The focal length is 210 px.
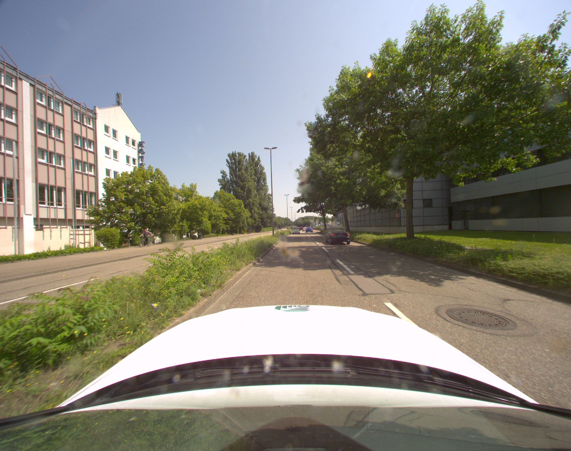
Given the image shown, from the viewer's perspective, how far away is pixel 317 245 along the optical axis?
60.5ft

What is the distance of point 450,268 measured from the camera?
24.1ft

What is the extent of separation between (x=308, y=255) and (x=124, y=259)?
1131 centimetres

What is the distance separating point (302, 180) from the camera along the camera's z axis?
27120mm

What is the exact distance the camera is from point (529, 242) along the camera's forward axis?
12.0 meters

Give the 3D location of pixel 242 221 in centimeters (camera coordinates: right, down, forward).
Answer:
(-1157, -57, 5217)

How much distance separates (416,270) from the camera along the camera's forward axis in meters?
7.54

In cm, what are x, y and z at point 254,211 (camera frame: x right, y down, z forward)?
(-1168, -416, 7130)

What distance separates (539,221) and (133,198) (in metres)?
36.7

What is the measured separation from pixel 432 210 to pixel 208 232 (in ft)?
114

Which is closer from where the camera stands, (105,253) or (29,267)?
(29,267)

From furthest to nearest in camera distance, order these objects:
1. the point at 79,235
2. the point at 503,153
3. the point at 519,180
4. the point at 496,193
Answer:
1. the point at 79,235
2. the point at 496,193
3. the point at 519,180
4. the point at 503,153

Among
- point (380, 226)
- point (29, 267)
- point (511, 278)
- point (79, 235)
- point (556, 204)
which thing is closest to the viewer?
point (511, 278)

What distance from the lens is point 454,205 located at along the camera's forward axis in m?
26.0

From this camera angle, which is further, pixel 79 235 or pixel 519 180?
pixel 79 235

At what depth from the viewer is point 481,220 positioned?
2224cm

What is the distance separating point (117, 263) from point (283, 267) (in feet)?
33.9

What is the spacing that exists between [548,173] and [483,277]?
59.3 feet

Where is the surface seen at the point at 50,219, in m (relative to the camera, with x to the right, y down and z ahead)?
(-24.39, -0.52, 21.81)

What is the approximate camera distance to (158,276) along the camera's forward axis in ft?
13.3

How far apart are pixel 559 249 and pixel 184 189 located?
37.0 m

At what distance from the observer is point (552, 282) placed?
4.67m

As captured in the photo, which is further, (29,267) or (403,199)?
(403,199)
